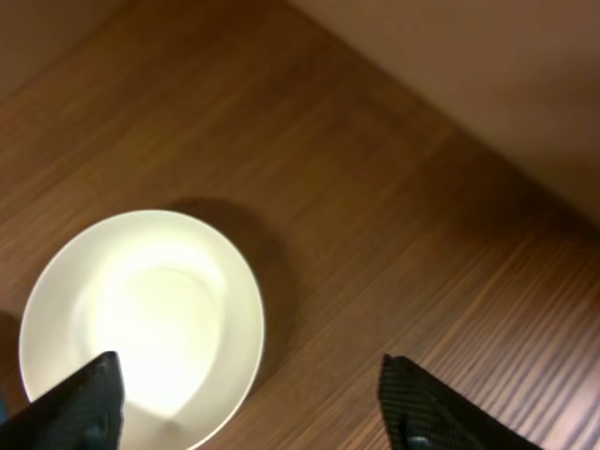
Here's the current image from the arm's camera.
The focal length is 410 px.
distance from camera to the point at column 108, row 309?
1) 74.5 centimeters
2) 36.2 centimeters
3) 153.5 centimeters
2
how far is it the point at column 494, row 95 to the point at column 431, row 175
1) 3.2 centimeters
2) 2.0 centimeters
3) 8.7 centimeters
4) 5.3 centimeters
3
Judging from the image, how far is the point at column 11, row 21 from the point at column 575, row 79?
1) 17.0 centimeters
2) 29.6 centimeters
3) 51.3 centimeters
3
How far does the camera sit from the point at column 431, row 175?
1) 41.1 centimeters
2) 91.7 centimeters
3) 61.4 centimeters
1
